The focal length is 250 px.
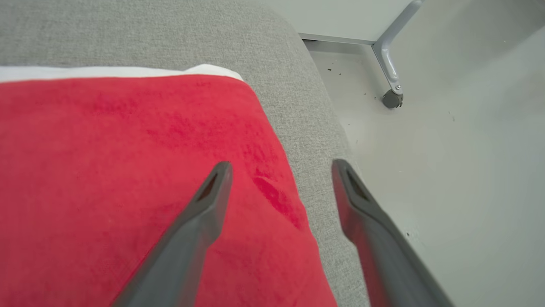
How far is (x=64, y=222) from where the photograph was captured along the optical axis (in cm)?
10.6

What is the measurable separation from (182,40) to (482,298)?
87.3cm

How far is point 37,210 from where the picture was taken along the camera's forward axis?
0.339 ft

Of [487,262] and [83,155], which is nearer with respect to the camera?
[83,155]

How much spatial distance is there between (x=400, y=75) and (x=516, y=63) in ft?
3.15

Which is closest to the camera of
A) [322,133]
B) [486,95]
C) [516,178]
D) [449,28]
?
[322,133]

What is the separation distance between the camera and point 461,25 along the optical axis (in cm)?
120.3

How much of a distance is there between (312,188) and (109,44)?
0.541 feet

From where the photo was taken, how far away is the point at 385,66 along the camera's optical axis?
76.5 centimetres

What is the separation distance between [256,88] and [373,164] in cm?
56.7

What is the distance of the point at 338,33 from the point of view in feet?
2.25

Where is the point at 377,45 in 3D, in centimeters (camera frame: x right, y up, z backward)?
(32.6, 33.7, -76.5)

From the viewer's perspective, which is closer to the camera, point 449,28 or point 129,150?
point 129,150

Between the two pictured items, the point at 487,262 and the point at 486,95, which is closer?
the point at 487,262

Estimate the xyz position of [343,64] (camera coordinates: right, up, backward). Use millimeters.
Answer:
(230, 289, -799)

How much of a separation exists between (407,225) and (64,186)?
697 mm

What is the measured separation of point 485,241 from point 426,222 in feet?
0.72

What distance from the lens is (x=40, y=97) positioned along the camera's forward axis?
0.13 metres

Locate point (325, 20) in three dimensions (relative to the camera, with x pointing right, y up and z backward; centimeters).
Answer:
(13.5, 34.2, -63.2)

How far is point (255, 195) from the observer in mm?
144

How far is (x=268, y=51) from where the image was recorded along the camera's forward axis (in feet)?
0.70

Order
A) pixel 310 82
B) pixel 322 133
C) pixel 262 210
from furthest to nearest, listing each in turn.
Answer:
pixel 310 82 → pixel 322 133 → pixel 262 210

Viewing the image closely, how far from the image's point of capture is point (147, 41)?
169mm
